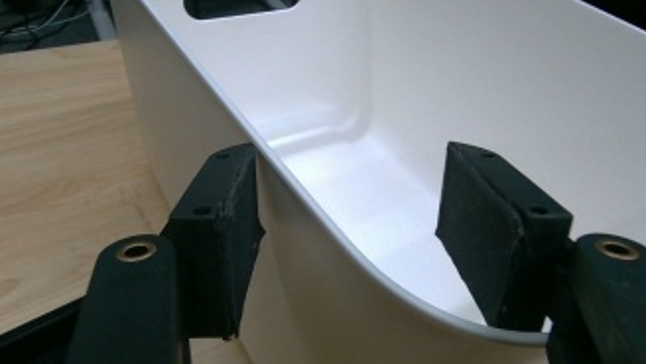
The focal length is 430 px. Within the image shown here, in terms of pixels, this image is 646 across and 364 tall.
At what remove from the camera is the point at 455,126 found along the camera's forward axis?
285 millimetres

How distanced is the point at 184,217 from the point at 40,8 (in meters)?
2.136

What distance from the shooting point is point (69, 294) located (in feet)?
0.709

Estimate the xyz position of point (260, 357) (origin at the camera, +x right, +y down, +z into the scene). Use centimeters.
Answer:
(-2.6, 7.4, 17.9)

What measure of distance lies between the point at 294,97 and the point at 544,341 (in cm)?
27.8

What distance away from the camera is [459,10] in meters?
0.268

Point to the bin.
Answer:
(459, 136)

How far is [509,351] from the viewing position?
0.076 metres

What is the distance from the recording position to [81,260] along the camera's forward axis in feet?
0.757

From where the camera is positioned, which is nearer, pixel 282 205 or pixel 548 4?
pixel 282 205

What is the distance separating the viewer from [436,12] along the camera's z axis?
281mm

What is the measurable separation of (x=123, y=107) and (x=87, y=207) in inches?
4.26

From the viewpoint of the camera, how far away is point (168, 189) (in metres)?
0.246

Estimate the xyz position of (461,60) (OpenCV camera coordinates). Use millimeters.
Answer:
(88, -78, 274)

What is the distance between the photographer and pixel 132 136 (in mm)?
312

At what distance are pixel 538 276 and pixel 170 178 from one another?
0.197 meters

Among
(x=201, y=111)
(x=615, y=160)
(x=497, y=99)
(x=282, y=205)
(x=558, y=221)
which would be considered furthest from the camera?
(x=497, y=99)

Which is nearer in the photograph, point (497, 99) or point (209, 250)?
point (209, 250)
